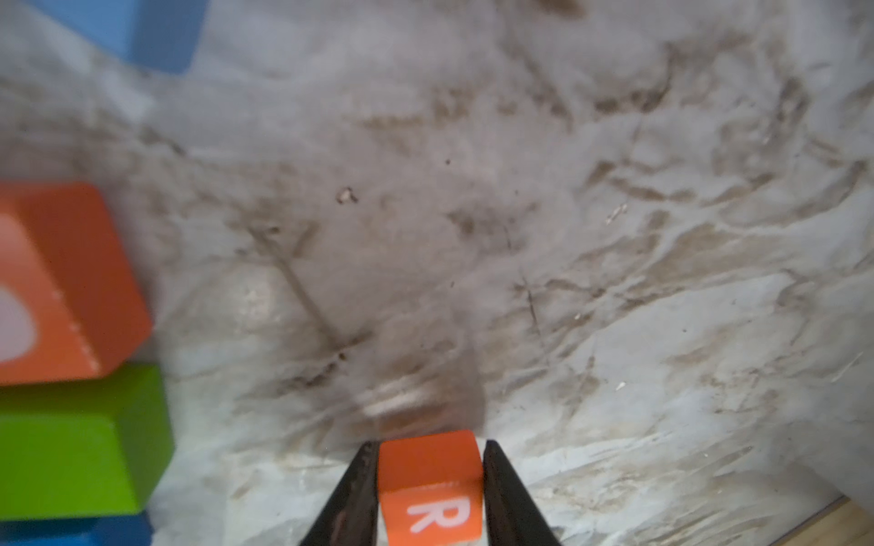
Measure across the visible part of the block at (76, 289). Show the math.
Real size ≈ 3.1 cm
Endpoints: (76, 183), (76, 379)
Size in pixels = 379 - 183 = 196 px
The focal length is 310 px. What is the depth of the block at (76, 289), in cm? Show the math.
Depth = focal length * real size / size in pixels = 310 * 3.1 / 196 = 4.9 cm
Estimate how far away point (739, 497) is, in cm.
16.2
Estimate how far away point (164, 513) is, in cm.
9.0
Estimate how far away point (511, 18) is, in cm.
5.5
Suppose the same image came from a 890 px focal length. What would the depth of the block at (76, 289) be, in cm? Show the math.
Depth = focal length * real size / size in pixels = 890 * 3.1 / 196 = 14.1 cm
